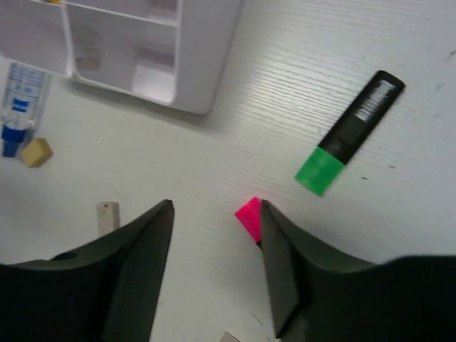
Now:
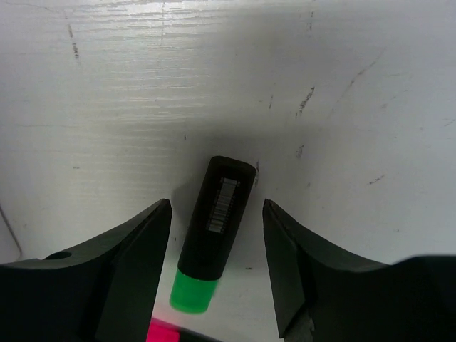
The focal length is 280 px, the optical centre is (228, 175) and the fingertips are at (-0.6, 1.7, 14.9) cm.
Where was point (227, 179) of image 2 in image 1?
[386, 81]
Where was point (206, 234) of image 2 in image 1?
[353, 119]
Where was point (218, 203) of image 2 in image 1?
[372, 97]
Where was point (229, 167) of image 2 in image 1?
[389, 75]
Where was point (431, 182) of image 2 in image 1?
out of view
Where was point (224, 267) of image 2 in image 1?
[351, 158]
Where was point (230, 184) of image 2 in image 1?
[386, 86]
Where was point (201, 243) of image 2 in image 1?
[347, 126]
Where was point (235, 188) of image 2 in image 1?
[389, 90]
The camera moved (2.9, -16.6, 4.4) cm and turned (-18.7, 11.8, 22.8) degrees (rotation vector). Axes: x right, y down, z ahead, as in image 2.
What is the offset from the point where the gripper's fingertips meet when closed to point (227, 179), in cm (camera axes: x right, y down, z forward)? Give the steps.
Same point in image 1: (386, 81)
Lens distortion: small
Without the rotation = (386, 81) rotated by (18.7, -11.8, -22.8) degrees = (271, -76)
Shift in y = -76 - 179 = -255 px
Pixels from centre = -76 - 175 = -251 px
Depth = (focal length * move down - pixels from centre * move ahead) / shift = (280 * (-16.6) - (-251) * 4.4) / (-255) = (-4648 - (-1104.4)) / (-255) = -3543.6 / (-255) = 13.9 cm
Right of the camera = (x - centre x) * depth / focal length = (227 - 228) * 13.9 / 280 = 0.0 cm
Down from the camera = (y - centre y) * depth / focal length = (179 - 175) * 13.9 / 280 = 0.2 cm
Offset = (right, down, depth) - fingertips = (0.0, 0.2, 13.9) - (-0.6, 1.7, 14.9) = (0.6, -1.5, -1.0) cm
Would the fingertips close on that exact spot? maybe
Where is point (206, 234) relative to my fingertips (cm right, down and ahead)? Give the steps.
Same point in image 1: (353, 119)
Lens distortion: small
Without the rotation = (353, 119) rotated by (18.7, -11.8, -22.8) degrees = (251, -17)
Shift in y = -17 - 234 = -251 px
Pixels from centre = -17 - 175 = -192 px
Depth = (focal length * move down - pixels from centre * move ahead) / shift = (280 * (-16.6) - (-192) * 4.4) / (-251) = (-4648 - (-844.8)) / (-251) = -3803.2 / (-251) = 15.2 cm
Right of the camera = (x - centre x) * depth / focal length = (206 - 228) * 15.2 / 280 = -1.2 cm
Down from the camera = (y - centre y) * depth / focal length = (234 - 175) * 15.2 / 280 = 3.2 cm
Offset = (right, down, depth) - fingertips = (-1.2, 3.2, 15.2) - (-0.6, 1.7, 14.9) = (-0.6, 1.5, 0.3) cm
Would the fingertips close on that exact spot? maybe
